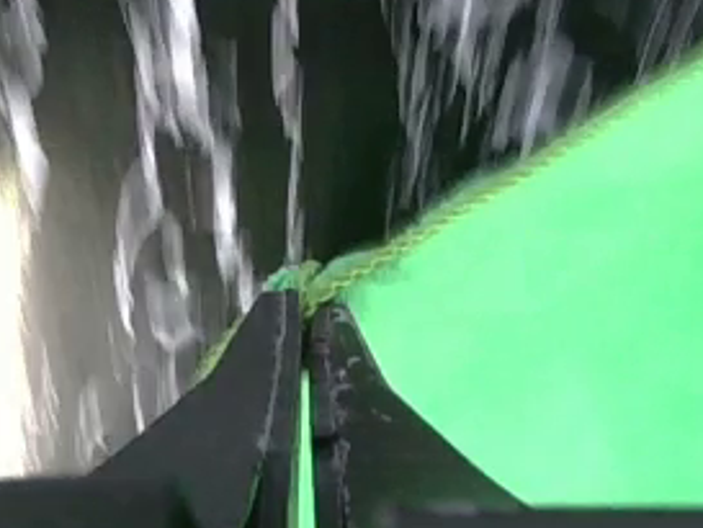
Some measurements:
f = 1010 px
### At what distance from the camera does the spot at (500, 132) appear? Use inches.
15

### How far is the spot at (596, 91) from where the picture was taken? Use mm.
374

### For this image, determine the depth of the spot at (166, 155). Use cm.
36

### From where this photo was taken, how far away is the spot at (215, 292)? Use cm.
37

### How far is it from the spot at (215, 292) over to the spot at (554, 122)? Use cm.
14

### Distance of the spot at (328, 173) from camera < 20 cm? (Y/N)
N

